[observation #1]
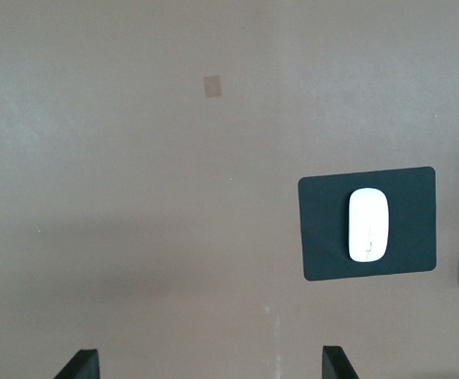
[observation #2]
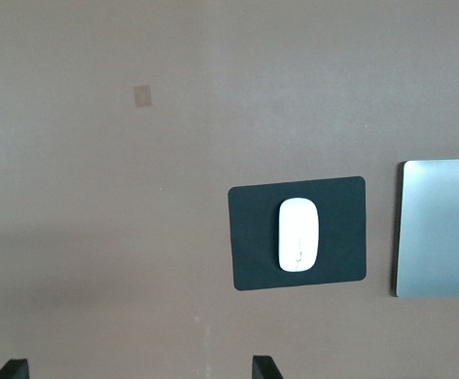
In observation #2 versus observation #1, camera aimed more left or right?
right

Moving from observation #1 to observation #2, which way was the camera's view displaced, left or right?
right

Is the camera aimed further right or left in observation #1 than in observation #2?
left

